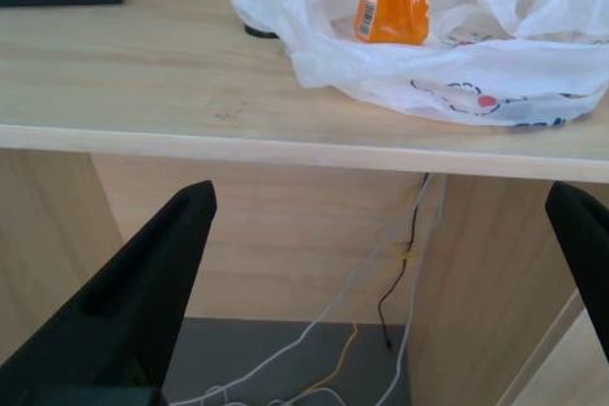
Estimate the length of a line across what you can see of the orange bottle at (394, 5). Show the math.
Actual span ~ 5.7 cm
Edges: (360, 4), (427, 6)
Span in pixels = sqrt((427 - 360)**2 + (6 - 4)**2) = 67 px
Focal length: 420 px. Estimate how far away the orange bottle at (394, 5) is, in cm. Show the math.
Distance from the camera = focal length * actual span / span in pixels = 420 * 5.7 / 67 = 35.7 cm
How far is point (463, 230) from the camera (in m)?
0.728
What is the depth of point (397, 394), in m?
1.090
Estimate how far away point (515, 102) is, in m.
0.305
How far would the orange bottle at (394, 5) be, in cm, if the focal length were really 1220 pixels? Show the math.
Distance from the camera = focal length * actual span / span in pixels = 1220 * 5.7 / 67 = 103.8 cm
